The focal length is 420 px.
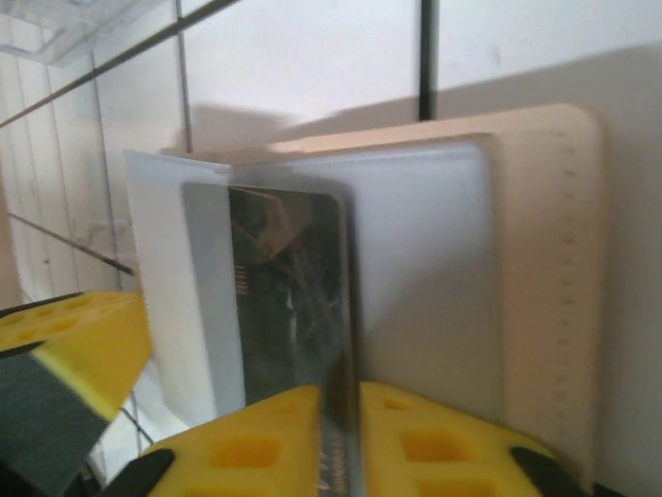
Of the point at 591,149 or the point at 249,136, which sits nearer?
the point at 591,149

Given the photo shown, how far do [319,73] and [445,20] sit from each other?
0.033 meters

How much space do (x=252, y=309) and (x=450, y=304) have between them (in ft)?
0.179

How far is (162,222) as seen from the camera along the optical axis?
0.132m

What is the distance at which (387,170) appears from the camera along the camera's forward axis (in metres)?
0.074

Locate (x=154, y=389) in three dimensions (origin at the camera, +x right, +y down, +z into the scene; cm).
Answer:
(-9.3, 7.4, 21.8)

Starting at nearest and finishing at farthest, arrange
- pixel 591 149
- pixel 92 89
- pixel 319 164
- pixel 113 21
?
pixel 591 149 → pixel 319 164 → pixel 113 21 → pixel 92 89

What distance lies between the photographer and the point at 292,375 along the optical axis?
101mm

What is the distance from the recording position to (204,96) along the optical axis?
13.7cm

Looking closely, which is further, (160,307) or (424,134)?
(160,307)

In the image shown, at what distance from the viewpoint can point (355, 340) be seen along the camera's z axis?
89 millimetres

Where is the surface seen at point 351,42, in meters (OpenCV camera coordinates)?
(0.004, -0.044, 0.090)

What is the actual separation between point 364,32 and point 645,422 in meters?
0.085

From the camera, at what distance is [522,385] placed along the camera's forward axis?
0.215 feet

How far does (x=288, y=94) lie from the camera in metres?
0.107

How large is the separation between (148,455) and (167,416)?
0.165 m

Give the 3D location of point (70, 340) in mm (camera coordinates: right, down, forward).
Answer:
(-84, 30, 133)

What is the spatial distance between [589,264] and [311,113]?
0.227ft

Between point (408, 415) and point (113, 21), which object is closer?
point (408, 415)

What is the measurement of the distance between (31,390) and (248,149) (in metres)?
0.101

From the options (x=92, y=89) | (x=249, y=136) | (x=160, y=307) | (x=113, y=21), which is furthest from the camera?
(x=92, y=89)

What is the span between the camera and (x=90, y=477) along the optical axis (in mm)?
373

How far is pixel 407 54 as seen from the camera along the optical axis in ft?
0.263
